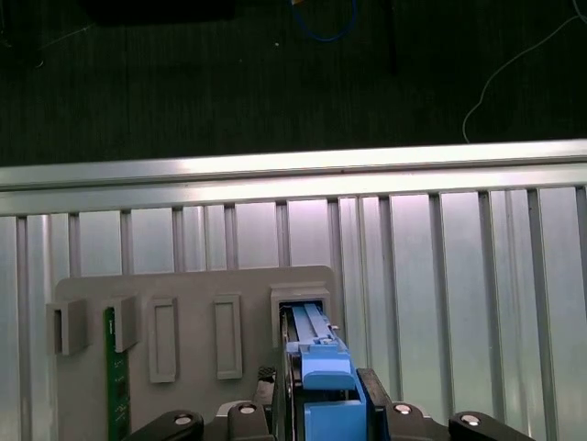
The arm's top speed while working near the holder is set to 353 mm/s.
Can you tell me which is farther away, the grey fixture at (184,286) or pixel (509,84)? Pixel (509,84)
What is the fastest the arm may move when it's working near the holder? 353 mm/s
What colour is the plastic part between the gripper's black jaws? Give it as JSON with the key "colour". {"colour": "blue"}
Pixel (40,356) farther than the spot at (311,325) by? 0.088 m
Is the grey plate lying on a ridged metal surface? Yes, the grey plate rests on a ridged metal surface.
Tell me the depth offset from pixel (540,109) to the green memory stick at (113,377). -0.850 m
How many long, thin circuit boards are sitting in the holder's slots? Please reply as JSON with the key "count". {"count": 1}
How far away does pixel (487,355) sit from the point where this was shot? 0.279 m
